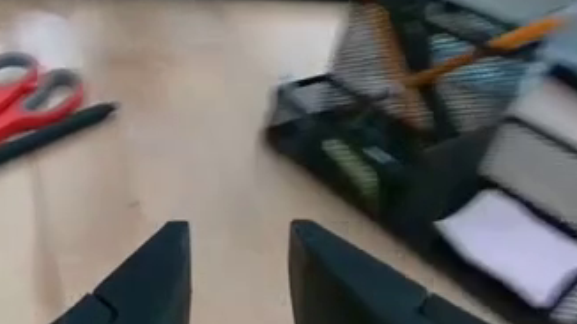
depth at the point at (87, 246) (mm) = 259
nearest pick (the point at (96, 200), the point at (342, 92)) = point at (96, 200)
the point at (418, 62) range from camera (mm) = 353
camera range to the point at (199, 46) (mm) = 478
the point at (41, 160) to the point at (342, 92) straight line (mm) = 196
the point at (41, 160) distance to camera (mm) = 303
